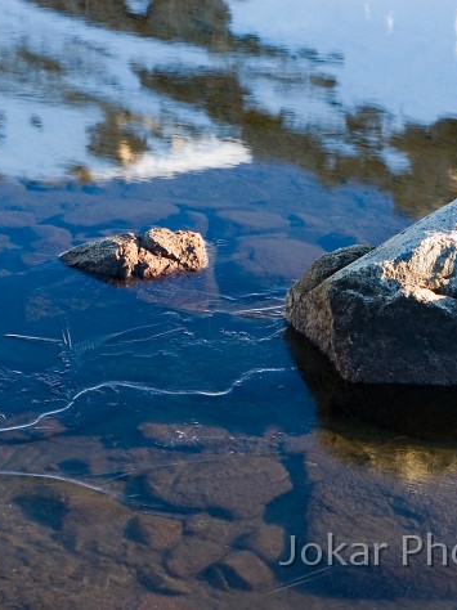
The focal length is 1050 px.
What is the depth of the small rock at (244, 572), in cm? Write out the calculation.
Edges: (215, 574), (273, 574)
Actual span: about 23.1 cm
Span in the image = 273 - 215 = 58 px
Depth = focal length * actual span / span in the image = 1050 * 23.1 / 58 = 418.2 cm
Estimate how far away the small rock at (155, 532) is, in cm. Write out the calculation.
Edges: (127, 526), (181, 537)
Actual span: about 22.7 cm
Span in the image = sqrt((181 - 127)^2 + (537 - 526)^2) = 55 px
Depth = focal length * actual span / span in the image = 1050 * 22.7 / 55 = 433.4 cm
